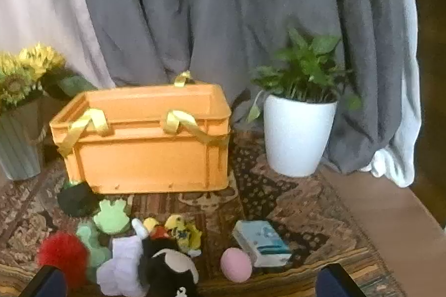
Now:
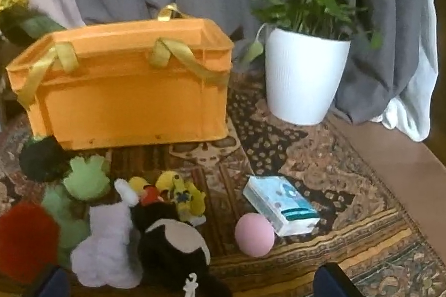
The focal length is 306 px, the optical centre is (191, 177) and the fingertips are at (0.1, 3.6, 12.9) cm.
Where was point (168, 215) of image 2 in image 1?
[170, 247]
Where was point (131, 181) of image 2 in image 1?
[146, 221]
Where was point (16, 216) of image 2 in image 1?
[54, 242]
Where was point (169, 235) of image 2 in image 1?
[167, 260]
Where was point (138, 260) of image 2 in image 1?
[145, 278]
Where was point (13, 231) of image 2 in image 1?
[51, 253]
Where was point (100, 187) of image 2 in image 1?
[122, 224]
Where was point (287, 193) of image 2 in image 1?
[265, 234]
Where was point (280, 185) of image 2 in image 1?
[261, 227]
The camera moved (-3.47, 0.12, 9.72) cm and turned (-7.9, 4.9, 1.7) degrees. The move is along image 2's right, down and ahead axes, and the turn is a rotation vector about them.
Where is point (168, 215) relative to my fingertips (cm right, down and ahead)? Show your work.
Same point in image 1: (170, 247)
Lens distortion: small
With the camera's turn undone = (170, 247) rotated by (7.9, -4.9, -1.7) degrees = (146, 205)
Parallax in x = 146 - 168 = -22 px
Pixels from centre = 146 - 191 = -45 px
Depth = (focal length × move right - pixels from centre × move ahead) / parallax = (306 × (-3.47) - (-45) × 9.72) / (-22) = (-1061.82 - (-437.4)) / (-22) = -624.42 / (-22) = 28.4 cm
Right of the camera = (x - centre x) × depth / focal length = (168 - 191) × 28.4 / 306 = -2.1 cm
Down from the camera = (y - centre y) × depth / focal length = (215 - 177) × 28.4 / 306 = 3.5 cm
From the fingertips = (right, down, depth) - fingertips = (-2.1, 3.5, 28.4) - (0.1, 3.6, 12.9) = (-2.2, -0.1, 15.5) cm
Between the fingers? no
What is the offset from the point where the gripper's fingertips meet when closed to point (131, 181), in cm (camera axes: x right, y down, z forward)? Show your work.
Same point in image 1: (146, 221)
Lens distortion: small
With the camera's turn undone = (146, 221) rotated by (7.9, -4.9, -1.7) degrees = (120, 181)
Parallax in x = 120 - 131 = -11 px
Pixels from centre = 120 - 191 = -71 px
Depth = (focal length × move right - pixels from centre × move ahead) / parallax = (306 × (-3.47) - (-71) × 9.72) / (-11) = (-1061.82 - (-690.12)) / (-11) = -371.7 / (-11) = 33.8 cm
Right of the camera = (x - centre x) × depth / focal length = (131 - 191) × 33.8 / 306 = -6.6 cm
Down from the camera = (y - centre y) × depth / focal length = (181 - 177) × 33.8 / 306 = 0.4 cm
From the fingertips = (right, down, depth) - fingertips = (-6.6, 0.4, 33.8) - (0.1, 3.6, 12.9) = (-6.7, -3.2, 20.9) cm
Between the fingers? no
